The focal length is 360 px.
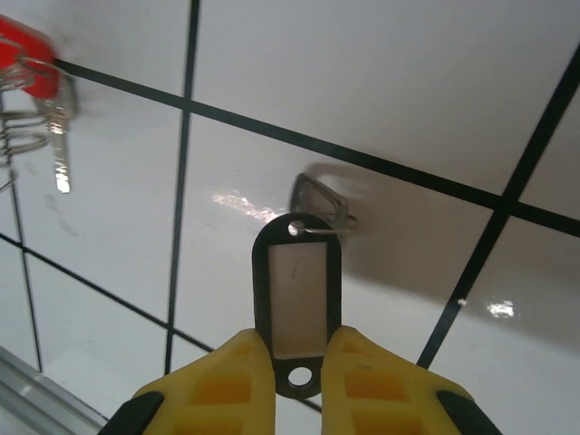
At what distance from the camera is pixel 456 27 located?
8.2 cm

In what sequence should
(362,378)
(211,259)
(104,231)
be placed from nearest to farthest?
(362,378) → (211,259) → (104,231)

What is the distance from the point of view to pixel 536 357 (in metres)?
0.10

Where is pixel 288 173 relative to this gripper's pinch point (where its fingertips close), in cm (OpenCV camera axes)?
(-0.2, -4.9, 1.9)

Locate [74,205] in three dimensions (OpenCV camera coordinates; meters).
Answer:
(-0.097, -0.007, 0.160)

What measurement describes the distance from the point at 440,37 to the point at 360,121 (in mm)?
27

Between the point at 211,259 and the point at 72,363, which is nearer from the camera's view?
the point at 211,259

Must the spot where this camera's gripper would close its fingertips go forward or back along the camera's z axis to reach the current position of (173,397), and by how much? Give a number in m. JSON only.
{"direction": "back", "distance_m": 0.031}

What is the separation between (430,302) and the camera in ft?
0.35

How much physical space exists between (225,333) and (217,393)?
0.08 m

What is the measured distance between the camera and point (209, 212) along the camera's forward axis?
130 millimetres

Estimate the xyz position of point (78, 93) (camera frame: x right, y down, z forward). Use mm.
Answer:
(-81, -49, 136)

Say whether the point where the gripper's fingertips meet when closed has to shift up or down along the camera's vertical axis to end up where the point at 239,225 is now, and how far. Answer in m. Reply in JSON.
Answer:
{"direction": "up", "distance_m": 0.033}

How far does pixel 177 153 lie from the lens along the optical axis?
0.416 ft

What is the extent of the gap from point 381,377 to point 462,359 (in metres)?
0.05

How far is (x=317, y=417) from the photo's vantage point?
14.3 cm

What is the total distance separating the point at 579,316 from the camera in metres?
0.09

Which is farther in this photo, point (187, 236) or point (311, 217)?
point (187, 236)

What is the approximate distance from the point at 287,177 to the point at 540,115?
67 mm

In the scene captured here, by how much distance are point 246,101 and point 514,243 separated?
85 millimetres

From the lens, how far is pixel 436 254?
0.333 ft

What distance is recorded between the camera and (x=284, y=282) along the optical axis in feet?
0.28

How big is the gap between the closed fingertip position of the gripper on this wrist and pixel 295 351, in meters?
0.006

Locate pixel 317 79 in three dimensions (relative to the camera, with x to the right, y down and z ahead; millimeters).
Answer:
(8, -39, 99)

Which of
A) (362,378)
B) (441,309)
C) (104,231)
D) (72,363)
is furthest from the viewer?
(72,363)

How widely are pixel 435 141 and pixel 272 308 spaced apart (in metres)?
0.06

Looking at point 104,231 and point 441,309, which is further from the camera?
point 104,231
